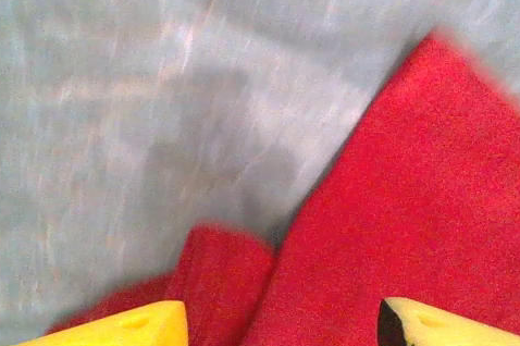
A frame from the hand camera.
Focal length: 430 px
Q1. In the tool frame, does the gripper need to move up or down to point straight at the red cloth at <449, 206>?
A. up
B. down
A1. B.

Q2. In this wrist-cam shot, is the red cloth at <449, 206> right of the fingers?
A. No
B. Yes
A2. B.

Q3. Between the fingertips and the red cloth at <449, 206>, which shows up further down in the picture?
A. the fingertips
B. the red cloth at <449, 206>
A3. A.

